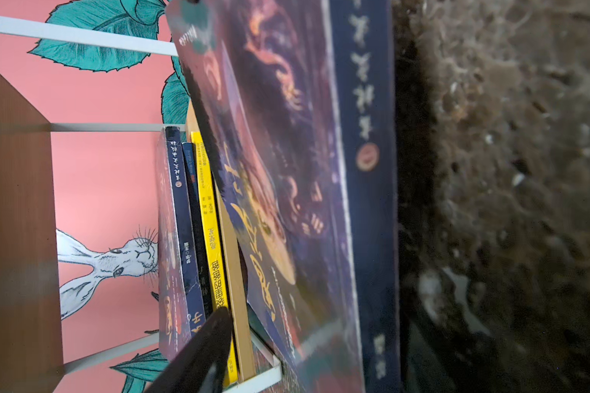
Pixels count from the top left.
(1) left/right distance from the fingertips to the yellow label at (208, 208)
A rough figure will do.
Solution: Looks like 92 mm to the left.
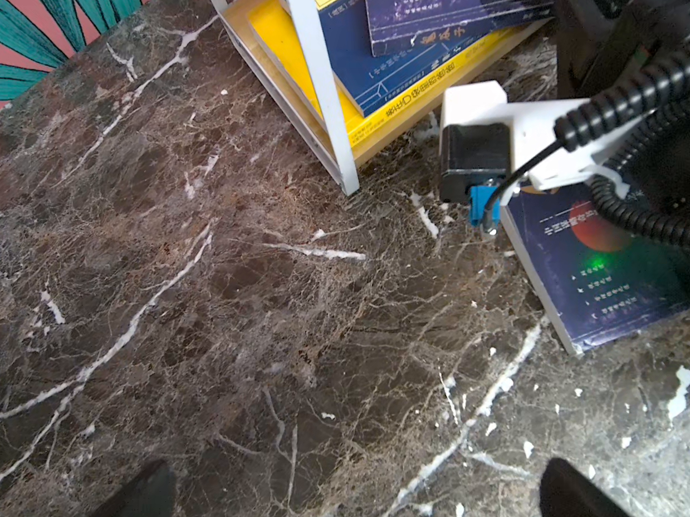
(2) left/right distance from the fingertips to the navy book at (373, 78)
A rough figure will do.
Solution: Looks like 13 mm to the right.
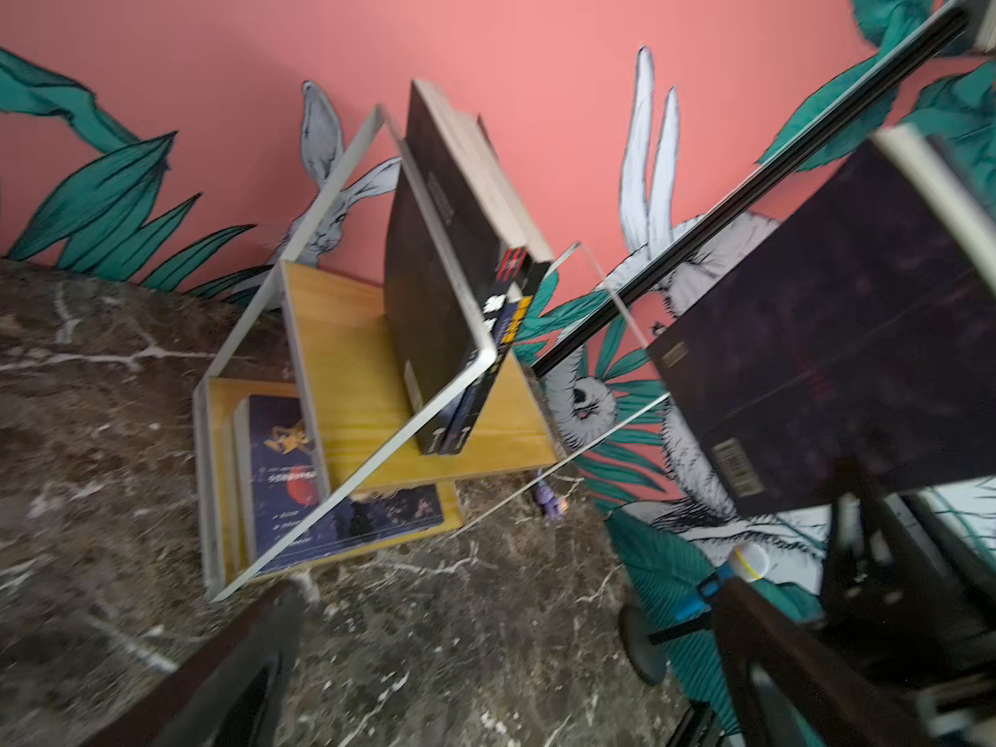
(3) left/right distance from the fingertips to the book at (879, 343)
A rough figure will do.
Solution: Looks like 188 mm to the right.
